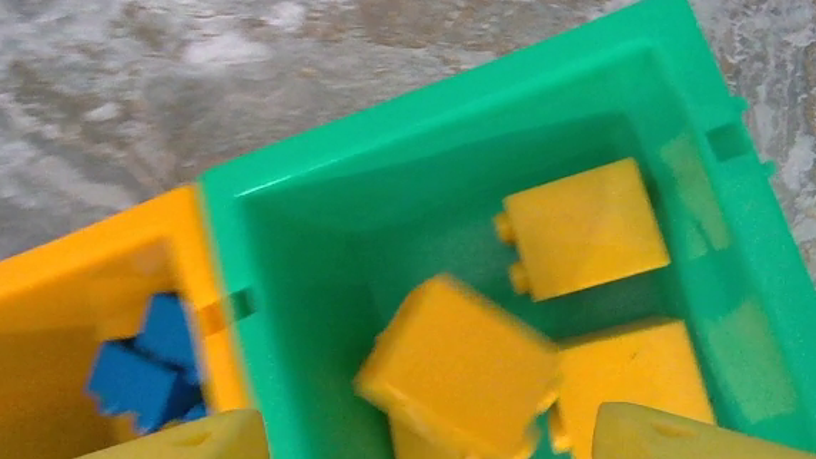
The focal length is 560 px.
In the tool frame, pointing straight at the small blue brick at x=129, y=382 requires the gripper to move down.
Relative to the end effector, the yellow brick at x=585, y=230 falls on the right.
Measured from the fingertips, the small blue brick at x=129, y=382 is 14.1 cm away.
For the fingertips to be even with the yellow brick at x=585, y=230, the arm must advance 7.2 cm.
